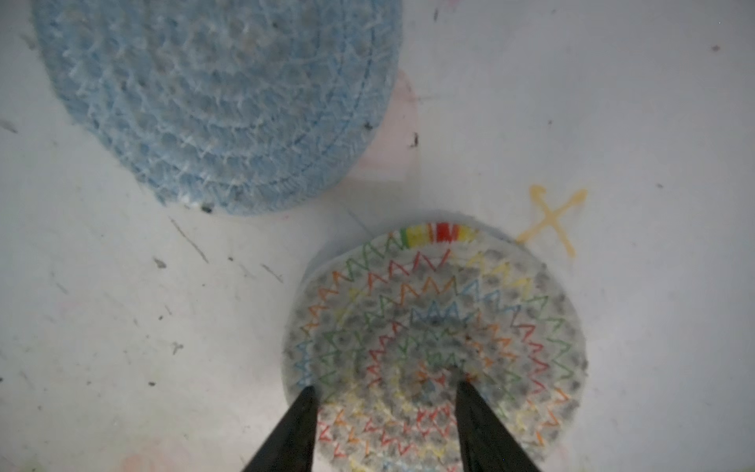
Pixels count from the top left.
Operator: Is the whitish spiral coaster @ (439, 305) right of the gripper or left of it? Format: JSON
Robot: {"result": "right"}
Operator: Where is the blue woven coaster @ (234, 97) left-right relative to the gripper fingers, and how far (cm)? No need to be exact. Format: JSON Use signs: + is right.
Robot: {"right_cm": -4}
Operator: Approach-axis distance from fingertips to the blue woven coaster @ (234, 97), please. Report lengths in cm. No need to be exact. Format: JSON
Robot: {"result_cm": 3}
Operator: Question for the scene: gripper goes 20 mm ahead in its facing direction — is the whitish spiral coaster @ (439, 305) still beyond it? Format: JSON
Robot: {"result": false}
